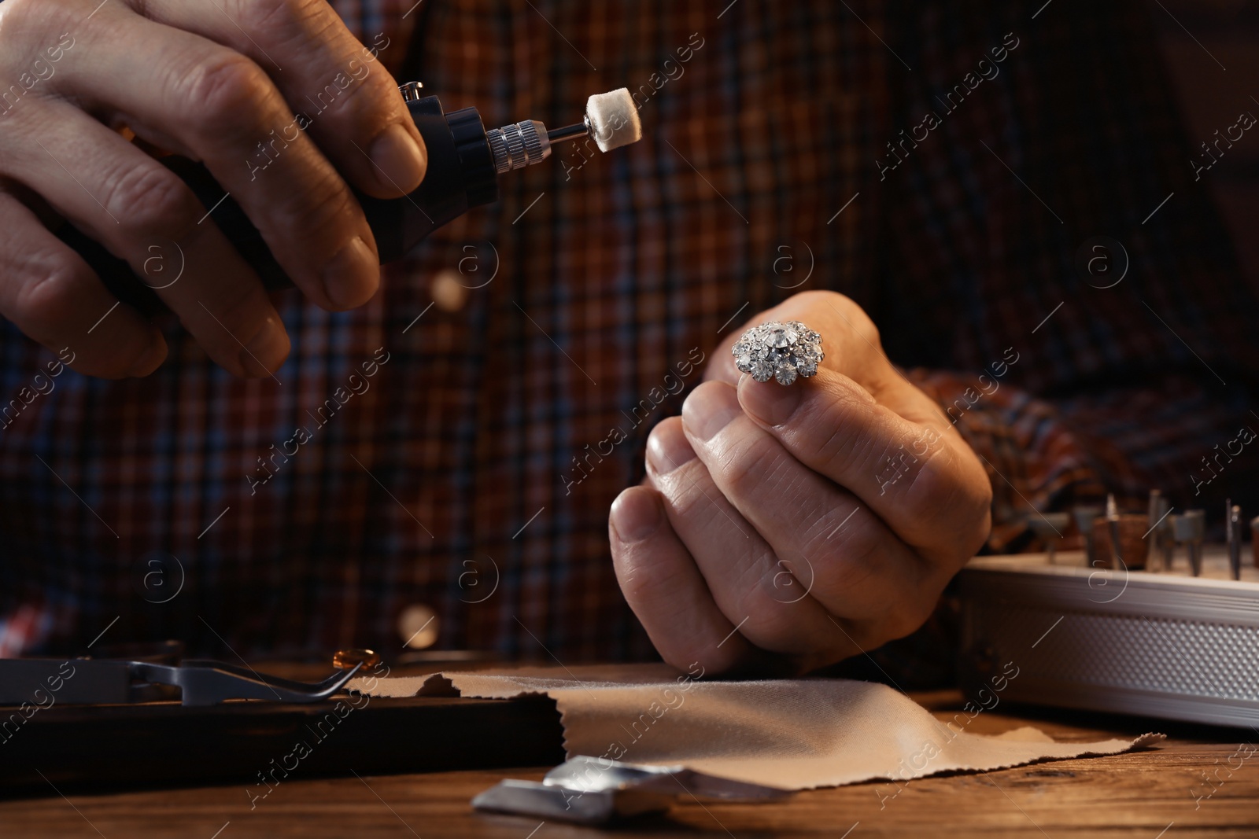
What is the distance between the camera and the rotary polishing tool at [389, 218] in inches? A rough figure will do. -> 16 inches.
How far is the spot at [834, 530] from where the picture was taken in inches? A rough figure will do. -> 16 inches.
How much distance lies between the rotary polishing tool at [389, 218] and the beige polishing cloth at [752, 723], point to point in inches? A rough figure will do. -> 6 inches.
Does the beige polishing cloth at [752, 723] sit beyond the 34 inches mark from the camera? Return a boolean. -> False
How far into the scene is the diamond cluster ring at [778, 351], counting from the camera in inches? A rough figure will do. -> 15 inches.
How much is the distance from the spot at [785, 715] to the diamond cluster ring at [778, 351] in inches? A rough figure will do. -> 3 inches.
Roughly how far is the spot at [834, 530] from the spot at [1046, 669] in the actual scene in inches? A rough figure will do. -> 3 inches.
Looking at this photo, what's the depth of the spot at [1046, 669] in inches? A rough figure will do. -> 17 inches.
